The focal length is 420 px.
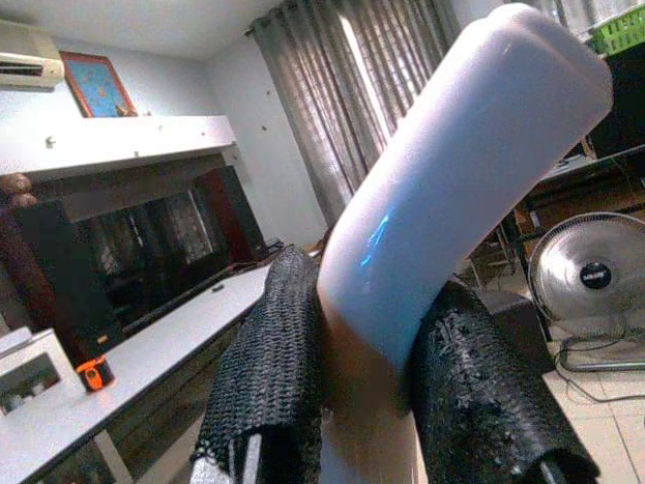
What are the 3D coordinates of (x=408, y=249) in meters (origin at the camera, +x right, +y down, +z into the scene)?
(0.014, 0.001, 0.070)

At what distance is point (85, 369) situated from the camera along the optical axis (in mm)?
1145

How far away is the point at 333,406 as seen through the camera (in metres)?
0.080

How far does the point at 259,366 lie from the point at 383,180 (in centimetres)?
3.8

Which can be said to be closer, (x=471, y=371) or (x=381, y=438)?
(x=471, y=371)

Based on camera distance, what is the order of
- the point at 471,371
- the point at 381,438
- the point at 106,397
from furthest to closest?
1. the point at 106,397
2. the point at 381,438
3. the point at 471,371

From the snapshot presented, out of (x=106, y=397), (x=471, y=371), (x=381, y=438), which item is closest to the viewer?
(x=471, y=371)

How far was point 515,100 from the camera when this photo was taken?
0.216 ft

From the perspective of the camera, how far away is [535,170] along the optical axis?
7.2 cm

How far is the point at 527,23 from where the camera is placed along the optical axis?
67mm

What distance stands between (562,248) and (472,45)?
1.535 metres

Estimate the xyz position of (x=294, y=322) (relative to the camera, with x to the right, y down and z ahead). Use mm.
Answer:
(-5, 13, 70)

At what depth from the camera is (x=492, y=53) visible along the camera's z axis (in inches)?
2.60

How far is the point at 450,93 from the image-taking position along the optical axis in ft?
0.227

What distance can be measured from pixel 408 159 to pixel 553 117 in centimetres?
2.3

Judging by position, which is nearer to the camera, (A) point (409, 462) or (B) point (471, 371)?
(B) point (471, 371)

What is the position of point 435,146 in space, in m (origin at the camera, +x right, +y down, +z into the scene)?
(0.018, -0.016, 0.068)

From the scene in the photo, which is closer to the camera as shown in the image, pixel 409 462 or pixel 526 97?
pixel 526 97

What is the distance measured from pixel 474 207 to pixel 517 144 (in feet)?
0.039

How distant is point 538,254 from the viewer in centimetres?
143.8

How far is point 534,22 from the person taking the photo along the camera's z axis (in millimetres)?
68
